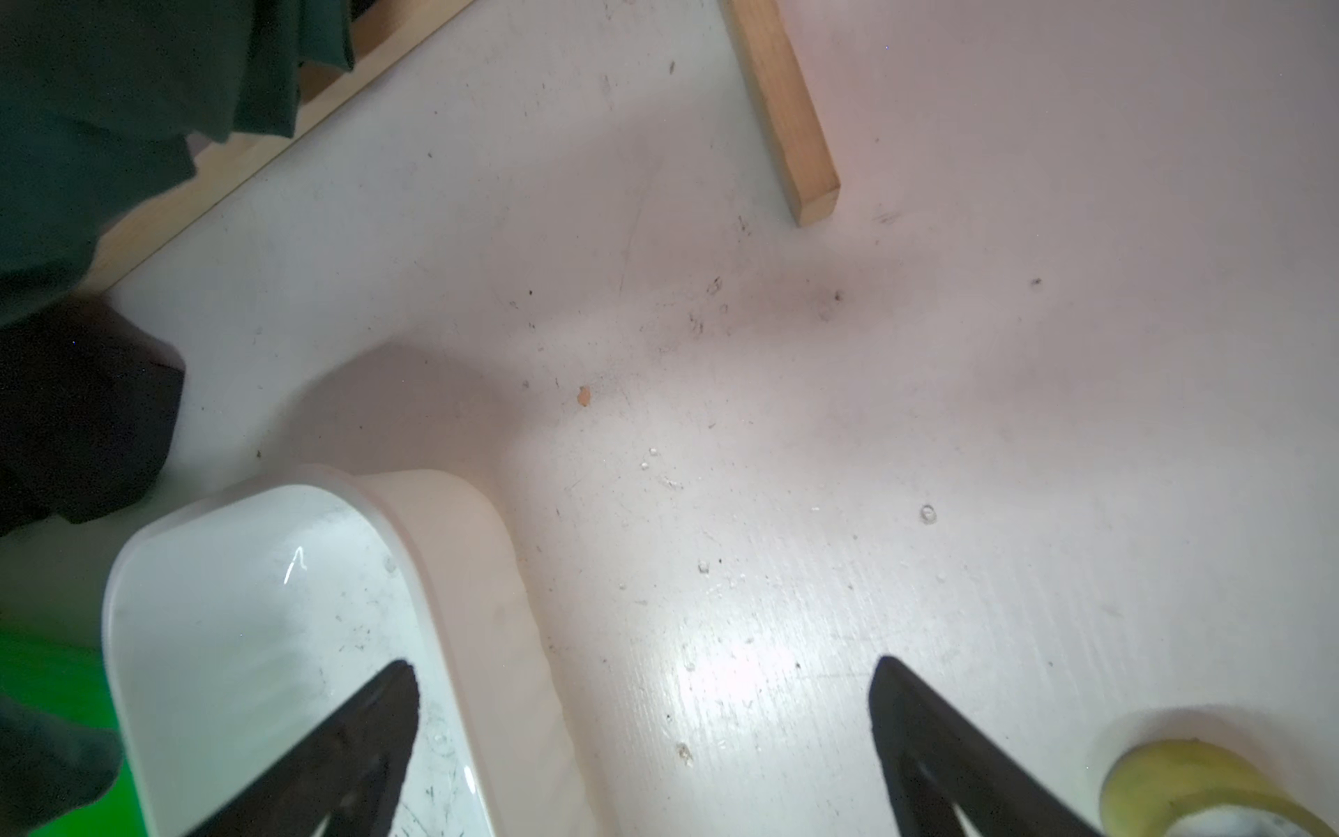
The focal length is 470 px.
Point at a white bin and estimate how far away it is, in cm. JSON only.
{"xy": [318, 573], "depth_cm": 23.2}
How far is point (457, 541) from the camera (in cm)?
16.4
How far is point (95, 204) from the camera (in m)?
0.110
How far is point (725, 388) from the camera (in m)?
0.172
